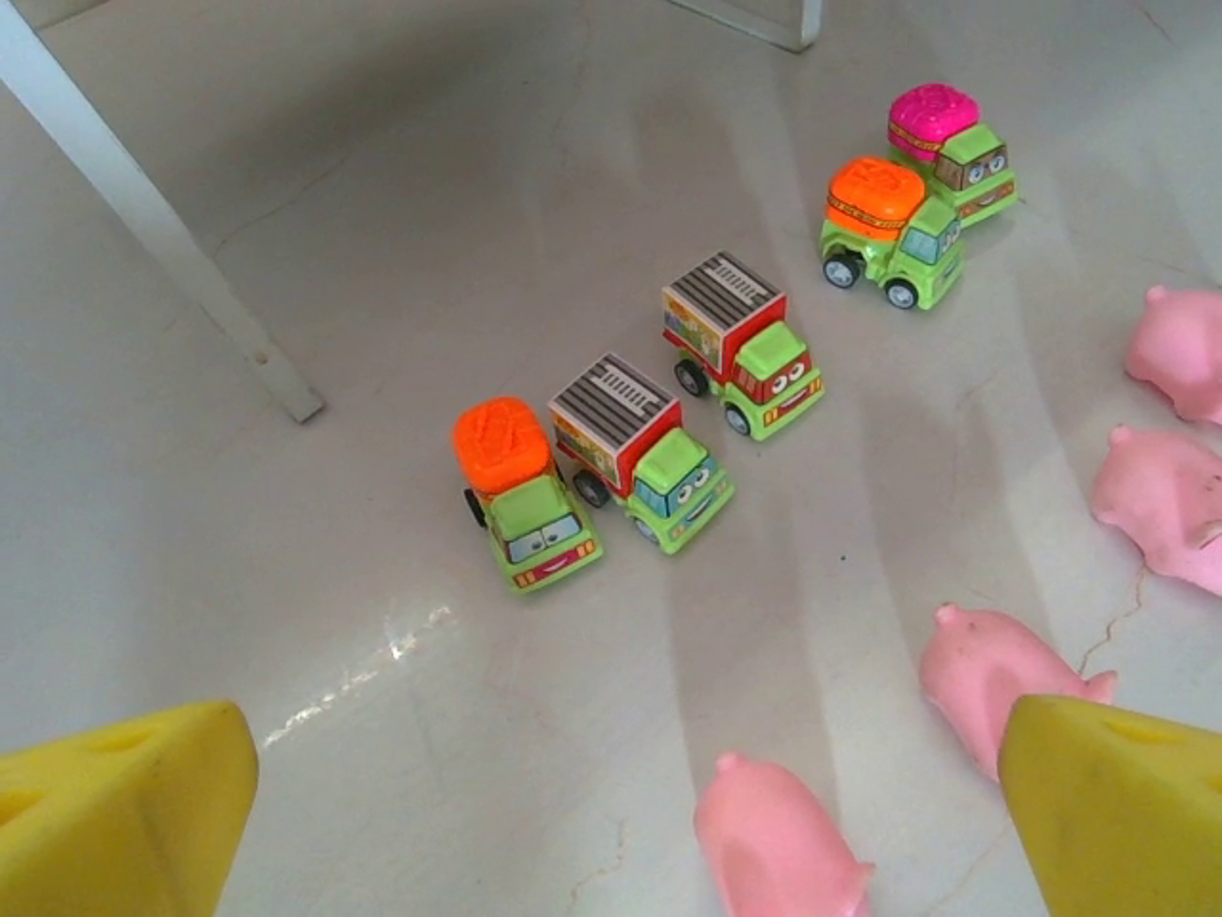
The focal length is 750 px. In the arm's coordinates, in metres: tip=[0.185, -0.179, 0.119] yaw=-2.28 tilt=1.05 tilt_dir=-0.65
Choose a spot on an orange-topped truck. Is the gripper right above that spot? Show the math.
Orange-topped truck: pixel (541, 530)
Where the gripper would land: (673, 849)
Offset right in the image ≈ -0.030 m
Offset up in the image ≈ 0.075 m
Image right, in the arm's axes = (cos(yaw), sin(yaw)) = (cos(-2.28), sin(-2.28)) = (-0.651, -0.759)
Image up, in the arm's axes = (-sin(yaw), cos(yaw)) = (0.759, -0.651)
Move = offset right × image right + offset up × image up = -0.030 × (-0.651, -0.759) + 0.075 × (0.759, -0.651) = (0.076, -0.026) m
Goal = tip + move = (0.185, -0.179) + (0.076, -0.026) = (0.261, -0.205) m
Length of the move = √(0.076² + (-0.026)²) = 0.080 m
Lined up (within 0.02 m)? 0.080 ≥ 0.02, so no
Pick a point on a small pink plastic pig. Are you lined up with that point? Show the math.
Small pink plastic pig: pixel (778, 854)
Where the gripper would land: (673, 849)
Offset right in the image ≈ 0.023 m
Offset up in the image ≈ -0.005 m
Image right, in the arm's axes = (cos(yaw), sin(yaw)) = (cos(-2.28), sin(-2.28)) = (-0.651, -0.759)
Image up, in the arm's axes = (-sin(yaw), cos(yaw)) = (0.759, -0.651)
Move = offset right × image right + offset up × image up = 0.023 × (-0.651, -0.759) + (-0.005) × (0.759, -0.651) = (-0.019, -0.014) m
Goal = tip + move = (0.185, -0.179) + (-0.019, -0.014) = (0.166, -0.193) m
Length of the move = √((-0.019)² + (-0.014)²) = 0.024 m
Lined up (within 0.02 m)? 0.024 ≥ 0.02, so no
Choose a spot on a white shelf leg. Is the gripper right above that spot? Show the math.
White shelf leg: pixel (121, 191)
Where the gripper would land: (673, 849)
Offset right in the image ≈ -0.128 m
Offset up in the image ≈ 0.140 m
Image right, in the arm's axes = (cos(yaw), sin(yaw)) = (cos(-2.28), sin(-2.28)) = (-0.651, -0.759)
Image up, in the arm's axes = (-sin(yaw), cos(yaw)) = (0.759, -0.651)
Move = offset right × image right + offset up × image up = -0.128 × (-0.651, -0.759) + 0.140 × (0.759, -0.651) = (0.190, 0.006) m
Goal = tip + move = (0.185, -0.179) + (0.190, 0.006) = (0.375, -0.173) m
Length of the move = √(0.190² + 0.006²) = 0.190 m
Lined up (within 0.02 m)? 0.190 ≥ 0.02, so no
